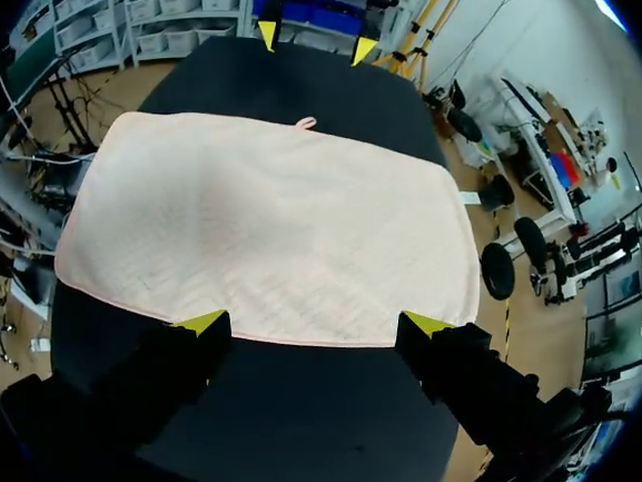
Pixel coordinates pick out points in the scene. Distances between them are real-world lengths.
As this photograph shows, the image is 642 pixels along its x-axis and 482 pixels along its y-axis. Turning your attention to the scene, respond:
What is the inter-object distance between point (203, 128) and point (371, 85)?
0.434 metres

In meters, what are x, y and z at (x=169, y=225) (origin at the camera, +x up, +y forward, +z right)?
(0.020, 0.266, -0.202)

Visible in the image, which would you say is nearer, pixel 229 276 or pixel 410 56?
pixel 229 276

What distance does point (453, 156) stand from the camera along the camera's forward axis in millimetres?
1617

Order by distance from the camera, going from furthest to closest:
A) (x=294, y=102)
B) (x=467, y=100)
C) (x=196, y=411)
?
(x=467, y=100)
(x=294, y=102)
(x=196, y=411)

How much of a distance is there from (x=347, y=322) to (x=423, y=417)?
21.3 cm

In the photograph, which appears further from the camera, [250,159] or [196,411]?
[250,159]

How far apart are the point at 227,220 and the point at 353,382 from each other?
0.875 ft

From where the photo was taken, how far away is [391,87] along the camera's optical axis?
53.1 centimetres

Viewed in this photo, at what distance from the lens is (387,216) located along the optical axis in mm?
356

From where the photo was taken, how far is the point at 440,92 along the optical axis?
5.475 ft

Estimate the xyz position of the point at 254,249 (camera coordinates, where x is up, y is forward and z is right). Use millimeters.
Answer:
(-11, 284, -83)

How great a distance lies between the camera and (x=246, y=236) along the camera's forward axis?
288 millimetres

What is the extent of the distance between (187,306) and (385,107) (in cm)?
55.8

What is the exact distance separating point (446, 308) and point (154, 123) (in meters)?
0.599

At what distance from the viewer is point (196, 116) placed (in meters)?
0.335

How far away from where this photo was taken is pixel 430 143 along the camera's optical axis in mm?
472

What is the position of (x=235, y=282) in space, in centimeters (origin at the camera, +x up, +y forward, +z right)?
(-5.0, 26.4, -10.2)

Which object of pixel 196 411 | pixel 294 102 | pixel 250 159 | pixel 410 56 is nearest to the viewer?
pixel 196 411

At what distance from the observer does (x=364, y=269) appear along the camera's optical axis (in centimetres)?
31.2

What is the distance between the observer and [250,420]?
21.4 centimetres

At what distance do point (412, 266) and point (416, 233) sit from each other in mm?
60

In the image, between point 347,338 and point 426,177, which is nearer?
point 347,338
